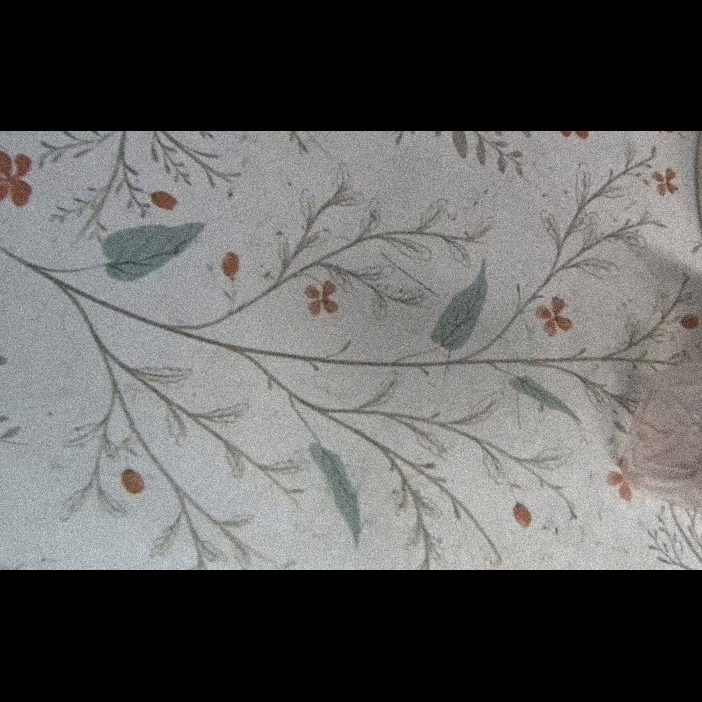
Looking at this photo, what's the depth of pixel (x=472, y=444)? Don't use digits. Two hundred four millimetres.
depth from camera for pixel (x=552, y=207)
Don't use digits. Two hundred thirteen millimetres.
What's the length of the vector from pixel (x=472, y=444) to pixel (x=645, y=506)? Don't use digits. Seventy millimetres.
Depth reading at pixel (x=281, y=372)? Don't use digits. Two hundred seven millimetres.
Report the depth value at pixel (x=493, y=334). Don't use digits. Two hundred eight millimetres.
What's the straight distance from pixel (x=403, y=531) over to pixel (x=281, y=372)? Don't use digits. Sixty-six millimetres.
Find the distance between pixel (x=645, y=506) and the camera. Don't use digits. Two hundred one millimetres.
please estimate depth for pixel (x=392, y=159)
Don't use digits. Two hundred fifteen millimetres.
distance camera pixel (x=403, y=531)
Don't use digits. Two hundred one millimetres.
